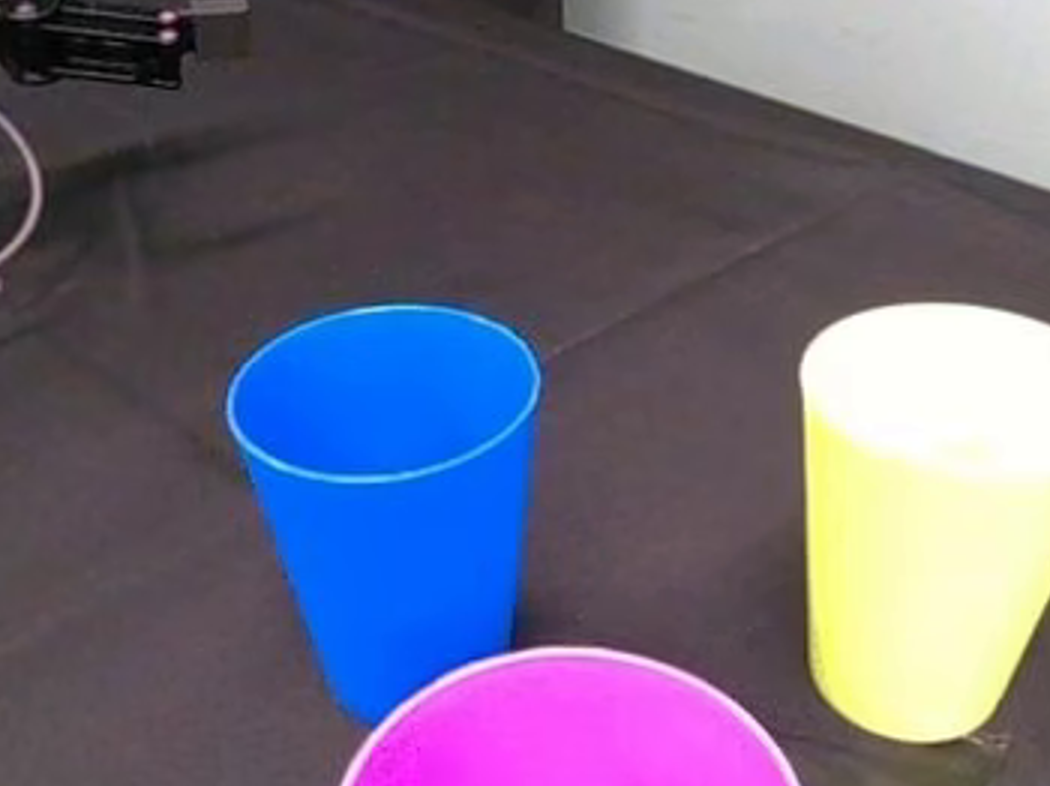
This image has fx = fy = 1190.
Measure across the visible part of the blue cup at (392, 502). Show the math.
Actual size ≈ 5.5 cm
Opposite edges: (277, 545), (533, 450)
Size in the image = √((533 - 277)² + (545 - 450)²) = 273 px
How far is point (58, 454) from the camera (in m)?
0.363
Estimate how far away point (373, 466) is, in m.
0.283
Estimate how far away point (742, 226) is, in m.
0.469
